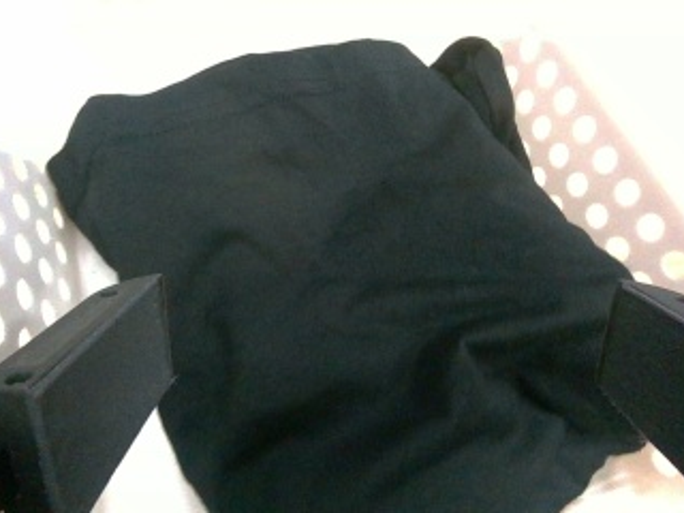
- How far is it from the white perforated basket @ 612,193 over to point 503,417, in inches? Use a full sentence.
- Measured point to point, the white perforated basket @ 612,193 and point 503,417 are 3.6 inches apart.
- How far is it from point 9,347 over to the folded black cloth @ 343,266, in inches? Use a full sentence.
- Measured point to point, point 9,347 and the folded black cloth @ 343,266 are 3.9 inches apart.
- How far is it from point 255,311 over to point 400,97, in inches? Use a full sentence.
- Measured point to point, point 255,311 and point 400,97 are 4.4 inches apart.
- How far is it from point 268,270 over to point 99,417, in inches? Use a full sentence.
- Measured point to point, point 268,270 and point 99,417 are 3.6 inches apart.
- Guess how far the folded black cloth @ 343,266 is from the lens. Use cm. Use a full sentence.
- The depth of the folded black cloth @ 343,266 is 16.6 centimeters.
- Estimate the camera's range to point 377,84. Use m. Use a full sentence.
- From the viewpoint of this photo, point 377,84 is 0.198 meters away.
